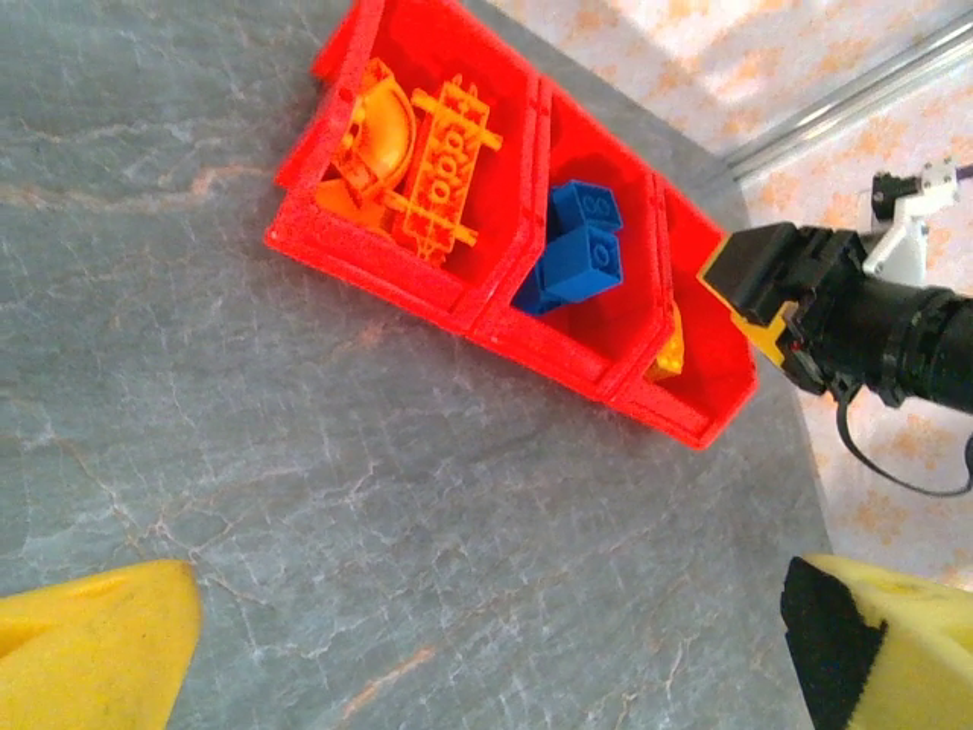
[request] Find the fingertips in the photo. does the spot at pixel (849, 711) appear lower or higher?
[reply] lower
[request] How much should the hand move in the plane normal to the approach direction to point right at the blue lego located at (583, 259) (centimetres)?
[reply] right by 5.8cm, then down by 2.8cm
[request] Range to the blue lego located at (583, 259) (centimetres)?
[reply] 36.3cm
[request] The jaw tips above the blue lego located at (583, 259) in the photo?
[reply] no
